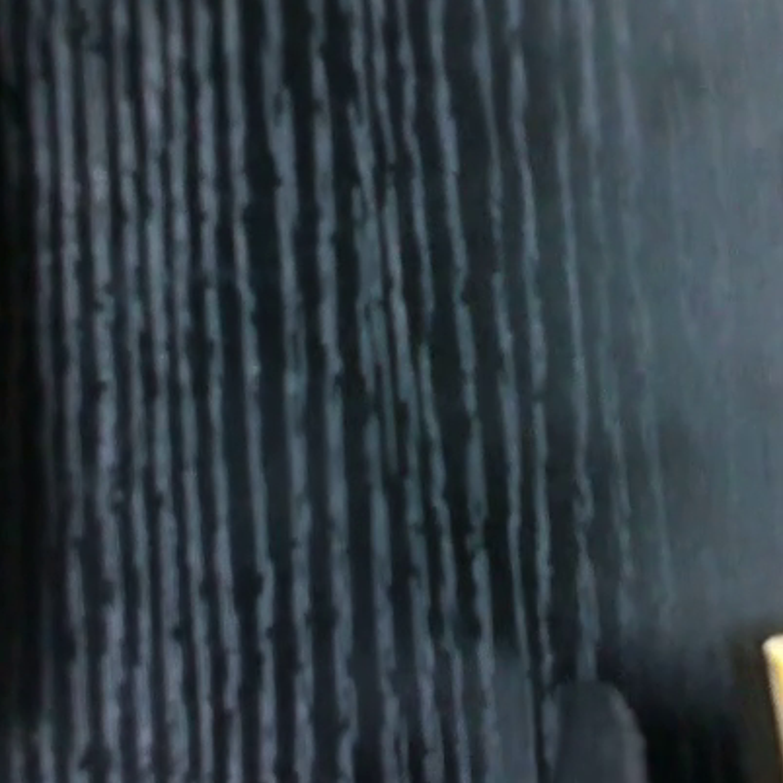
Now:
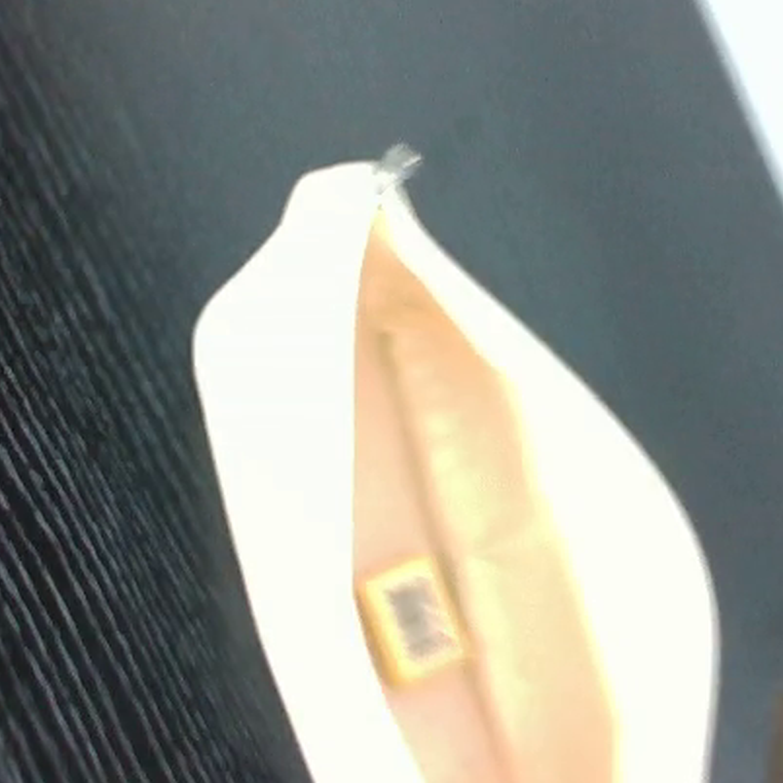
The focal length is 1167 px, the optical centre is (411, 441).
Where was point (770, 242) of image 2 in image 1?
out of view
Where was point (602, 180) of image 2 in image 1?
out of view
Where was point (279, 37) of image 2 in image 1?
out of view
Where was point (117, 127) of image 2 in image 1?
out of view
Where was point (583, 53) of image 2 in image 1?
out of view
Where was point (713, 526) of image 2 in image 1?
out of view
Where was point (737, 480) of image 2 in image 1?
out of view
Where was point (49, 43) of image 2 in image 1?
out of view
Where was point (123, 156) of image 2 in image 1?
out of view
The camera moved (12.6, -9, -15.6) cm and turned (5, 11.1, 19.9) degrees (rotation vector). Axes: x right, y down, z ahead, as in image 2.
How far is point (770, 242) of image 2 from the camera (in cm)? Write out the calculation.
Same point in image 1: out of view, so can't triangulate
Depth ≈ 38.0 cm
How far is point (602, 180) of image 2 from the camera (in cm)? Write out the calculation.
Same point in image 1: out of view, so can't triangulate
Depth ≈ 36.2 cm
